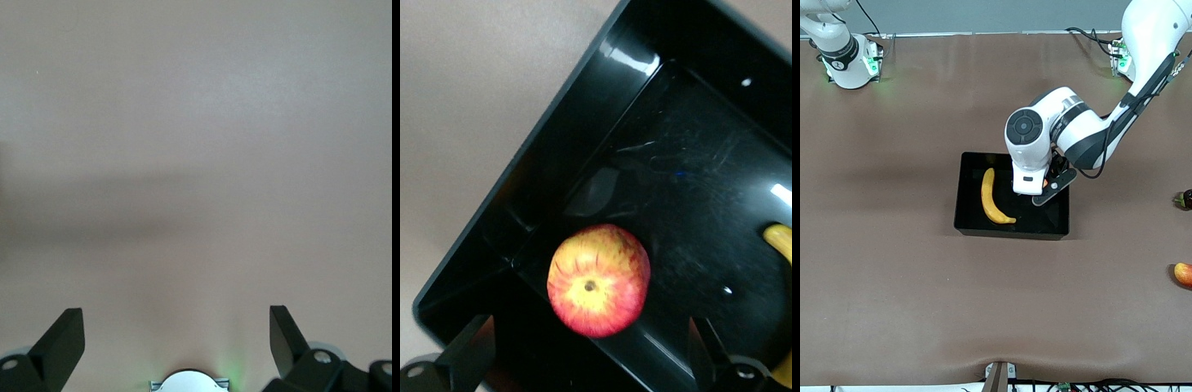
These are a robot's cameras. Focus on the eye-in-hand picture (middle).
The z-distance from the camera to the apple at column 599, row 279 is 20.4 centimeters.
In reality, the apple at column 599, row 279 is 7.1 centimeters wide.
